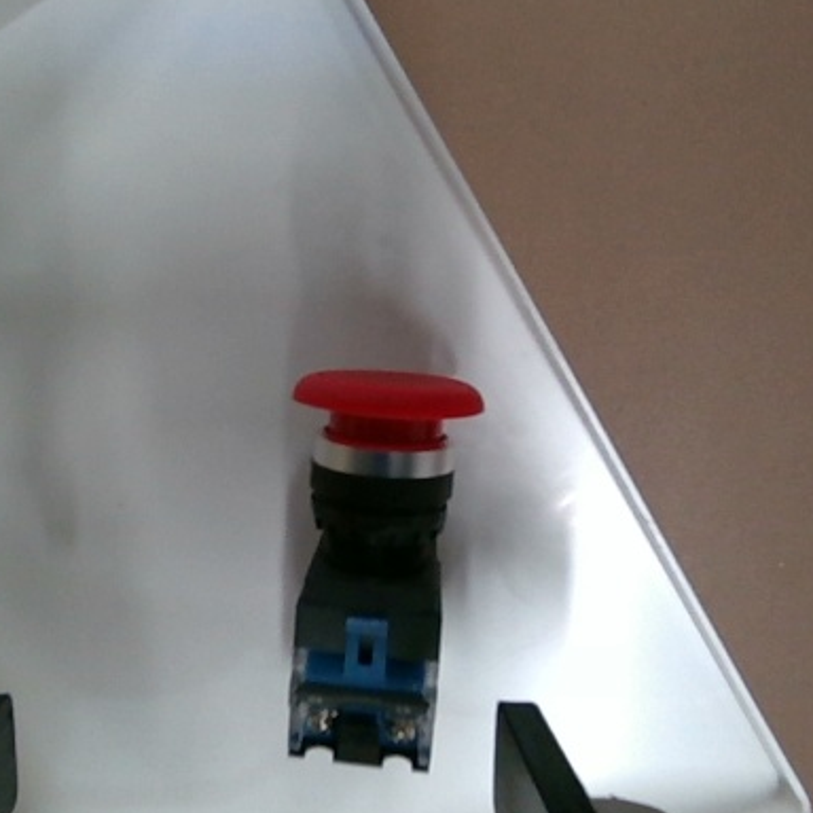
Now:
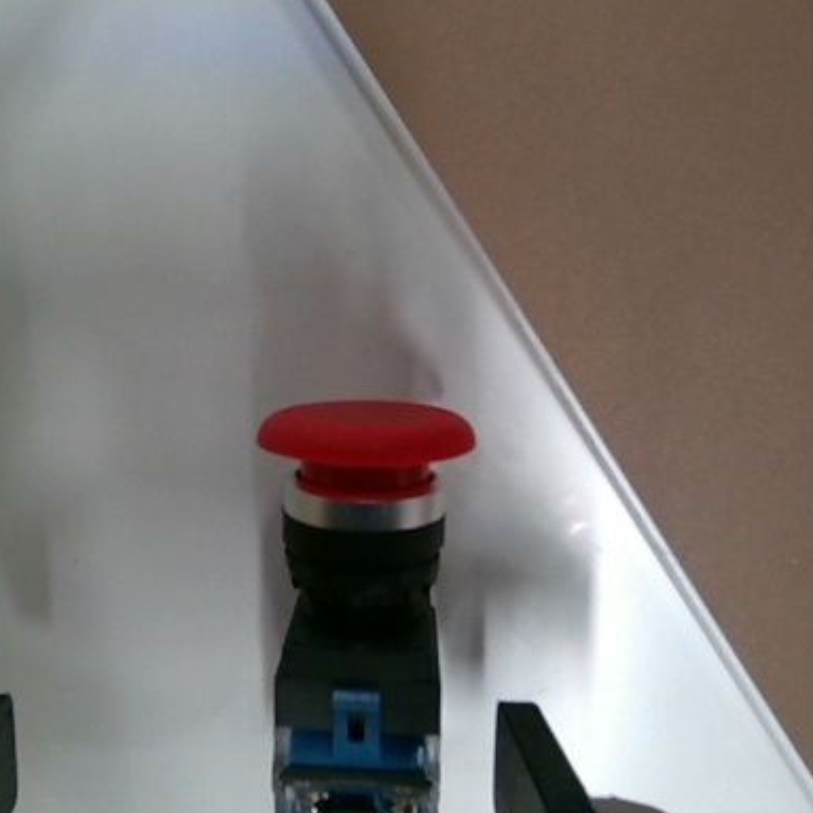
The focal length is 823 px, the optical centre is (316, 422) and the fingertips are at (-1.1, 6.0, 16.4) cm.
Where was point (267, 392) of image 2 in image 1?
[300, 362]
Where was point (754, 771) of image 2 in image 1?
[720, 728]
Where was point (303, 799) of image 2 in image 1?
[315, 715]
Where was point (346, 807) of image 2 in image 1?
[352, 723]
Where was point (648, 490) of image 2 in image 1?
[647, 488]
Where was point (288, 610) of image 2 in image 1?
[311, 549]
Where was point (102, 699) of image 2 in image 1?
[136, 633]
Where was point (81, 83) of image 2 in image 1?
[142, 83]
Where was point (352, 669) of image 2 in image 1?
[365, 599]
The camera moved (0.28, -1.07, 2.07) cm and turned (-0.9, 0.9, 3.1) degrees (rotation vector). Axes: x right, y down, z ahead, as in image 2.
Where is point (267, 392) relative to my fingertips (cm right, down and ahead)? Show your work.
Match in image 1: (300, 362)
Lens distortion: small
Corrected for the turn = (300, 362) rotated by (0.9, -0.9, -3.1) degrees = (283, 350)
Disparity in y = 350 − 392 = -42 px
Pixels from centre = 350 − 422 = -72 px
Depth = (focal length × move down − pixels from centre × move ahead) ÷ disparity = (823 × (-1.07) − (-72) × 2.07) ÷ (-42) = (-880.61 − (-149.04)) ÷ (-42) = -731.57 ÷ (-42) = 17.4 cm
Right of the camera = (x − centre x) × depth ÷ focal length = (267 − 316) × 17.4 ÷ 823 = -1.0 cm
Down from the camera = (y − centre y) × depth ÷ focal length = (392 − 422) × 17.4 ÷ 823 = -0.6 cm
Offset = (right, down, depth) − fingertips = (-1.0, -0.6, 17.4) − (-1.1, 6.0, 16.4) = (0.1, -6.6, 1.0) cm
Is that point where the fingertips would close? no
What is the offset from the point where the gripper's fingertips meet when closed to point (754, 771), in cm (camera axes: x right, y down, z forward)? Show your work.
Match in image 1: (720, 728)
Lens distortion: small
Corrected for the turn = (720, 728) rotated by (0.9, -0.9, -3.1) degrees = (717, 690)
Disparity in y = 690 − 771 = -81 px
Pixels from centre = 690 − 422 = 268 px
Depth = (focal length × move down − pixels from centre × move ahead) ÷ disparity = (823 × (-1.07) − 268 × 2.07) ÷ (-81) = (-880.61 − 554.76) ÷ (-81) = -1435.37 ÷ (-81) = 17.7 cm
Right of the camera ≈ 9.5 cm
Down from the camera ≈ 7.7 cm
Offset = (right, down, depth) − fingertips = (9.5, 7.7, 17.7) − (-1.1, 6.0, 16.4) = (10.6, 1.7, 1.3) cm
Is that point where the fingertips would close? no
